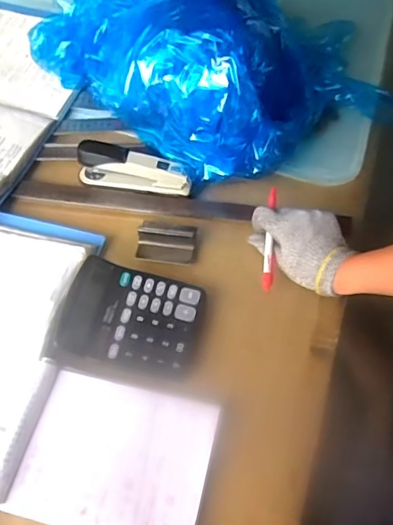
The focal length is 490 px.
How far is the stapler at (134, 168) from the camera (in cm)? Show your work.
Edges: (77, 160), (188, 178)
Actual size parallel to the image plane ≈ 14.5 cm
Apparent size = √((188 - 77)² + (178 - 160)²) = 112 px
Depth = focal length × actual size / apparent size = 490 × 14.5 / 112 = 63.4 cm
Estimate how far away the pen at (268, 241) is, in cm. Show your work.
Edges: (273, 187), (267, 291)
Actual size parallel to the image plane ≈ 12.6 cm
Apparent size = √((273 - 267)² + (291 - 187)²) = 104 px
Depth = focal length × actual size / apparent size = 490 × 12.6 / 104 = 59.4 cm
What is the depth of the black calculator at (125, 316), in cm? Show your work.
Edges: (57, 310), (198, 352)
Actual size parallel to the image plane ≈ 16.1 cm
Apparent size = √((198 - 57)² + (352 - 310)²) = 147 px
Depth = focal length × actual size / apparent size = 490 × 16.1 / 147 = 53.7 cm
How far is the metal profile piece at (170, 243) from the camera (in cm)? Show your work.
Edges: (137, 240), (197, 246)
Actual size parallel to the image plane ≈ 7.4 cm
Apparent size = √((197 - 137)² + (246 - 240)²) = 60 px
Depth = focal length × actual size / apparent size = 490 × 7.4 / 60 = 60.4 cm
